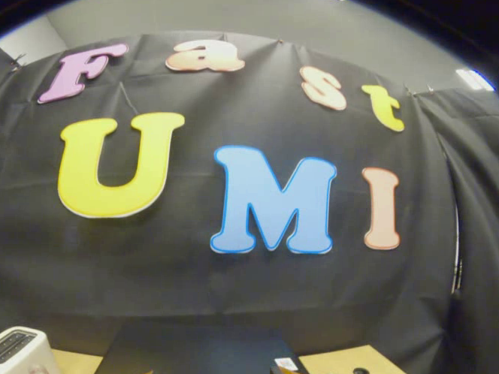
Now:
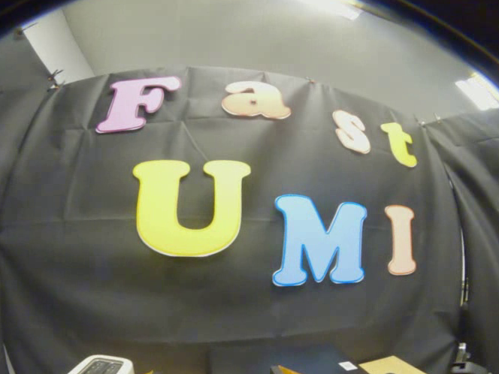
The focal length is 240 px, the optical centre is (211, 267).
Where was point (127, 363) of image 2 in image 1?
[40, 335]
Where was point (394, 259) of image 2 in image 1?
[371, 230]
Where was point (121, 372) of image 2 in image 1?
[30, 345]
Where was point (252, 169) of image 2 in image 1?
[188, 120]
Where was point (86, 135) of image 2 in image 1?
[28, 107]
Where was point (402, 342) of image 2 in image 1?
[379, 329]
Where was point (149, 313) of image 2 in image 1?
[73, 284]
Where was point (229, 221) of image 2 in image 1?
[153, 176]
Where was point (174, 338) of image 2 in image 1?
[100, 312]
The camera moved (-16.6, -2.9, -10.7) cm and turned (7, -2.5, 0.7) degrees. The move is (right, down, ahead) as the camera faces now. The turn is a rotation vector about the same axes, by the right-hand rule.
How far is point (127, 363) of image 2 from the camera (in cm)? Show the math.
In image 1: (40, 335)
Lens distortion: too large to triangulate
Depth by eye ≈ 53.5 cm
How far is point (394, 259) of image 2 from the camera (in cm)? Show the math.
In image 1: (371, 230)
Lens distortion: too large to triangulate
Depth by eye ≈ 73.1 cm
